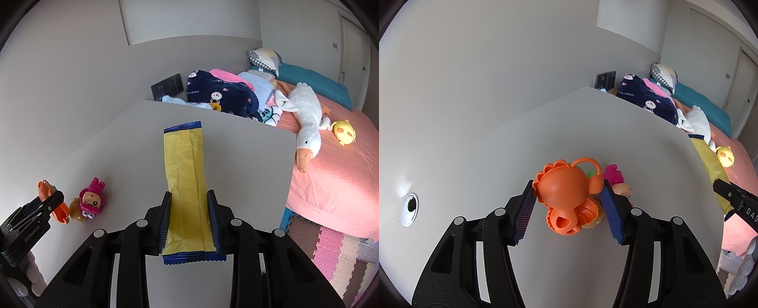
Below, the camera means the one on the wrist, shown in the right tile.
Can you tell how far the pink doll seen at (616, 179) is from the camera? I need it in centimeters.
about 16.5 cm

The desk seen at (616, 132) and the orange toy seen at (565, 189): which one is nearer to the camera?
the orange toy

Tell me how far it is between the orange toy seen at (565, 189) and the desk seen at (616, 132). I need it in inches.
about 8.9 in

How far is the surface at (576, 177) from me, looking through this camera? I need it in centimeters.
about 9.8 cm

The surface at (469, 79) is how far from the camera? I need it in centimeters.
about 17.3 cm

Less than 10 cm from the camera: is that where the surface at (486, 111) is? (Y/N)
N

